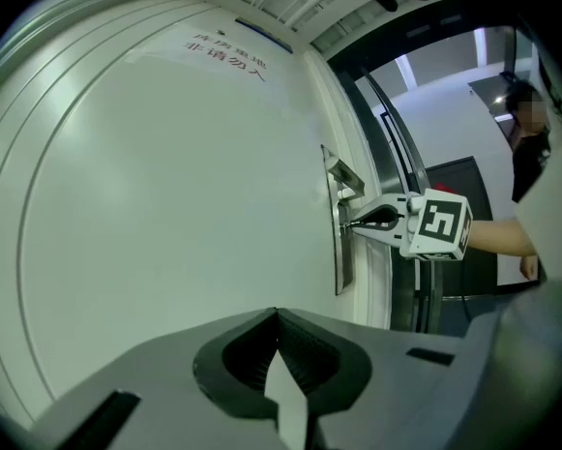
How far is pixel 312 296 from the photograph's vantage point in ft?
0.71

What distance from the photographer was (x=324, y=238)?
0.855ft

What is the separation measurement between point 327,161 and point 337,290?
23.2 cm

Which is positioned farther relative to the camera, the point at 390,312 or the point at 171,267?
the point at 390,312

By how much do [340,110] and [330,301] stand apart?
23.09 inches

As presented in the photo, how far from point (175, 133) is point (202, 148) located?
3.8 cm

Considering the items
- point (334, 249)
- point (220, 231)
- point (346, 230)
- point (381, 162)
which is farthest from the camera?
point (381, 162)

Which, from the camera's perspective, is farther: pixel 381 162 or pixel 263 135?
pixel 381 162

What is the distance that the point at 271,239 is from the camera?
7.36 inches

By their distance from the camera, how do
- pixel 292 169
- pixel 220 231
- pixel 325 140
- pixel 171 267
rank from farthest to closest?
pixel 325 140 → pixel 292 169 → pixel 220 231 → pixel 171 267

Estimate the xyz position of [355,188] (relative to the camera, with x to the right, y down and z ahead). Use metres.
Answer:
(0.137, -0.069, 0.250)

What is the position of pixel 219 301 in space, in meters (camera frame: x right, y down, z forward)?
(-0.063, 0.078, 0.131)

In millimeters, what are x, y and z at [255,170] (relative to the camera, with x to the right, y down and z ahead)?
(-34, -74, 192)

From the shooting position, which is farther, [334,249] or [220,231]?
[334,249]

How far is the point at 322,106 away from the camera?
0.41m

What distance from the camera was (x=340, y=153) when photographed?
388mm

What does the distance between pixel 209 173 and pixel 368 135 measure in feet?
2.65

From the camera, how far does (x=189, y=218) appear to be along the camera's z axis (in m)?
0.13

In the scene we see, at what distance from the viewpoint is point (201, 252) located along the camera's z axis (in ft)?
0.43

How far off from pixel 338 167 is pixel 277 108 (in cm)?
18.4

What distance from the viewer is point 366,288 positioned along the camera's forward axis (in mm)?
299

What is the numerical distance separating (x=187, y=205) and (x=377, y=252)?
0.40 m

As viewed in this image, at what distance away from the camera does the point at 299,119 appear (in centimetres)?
29.6
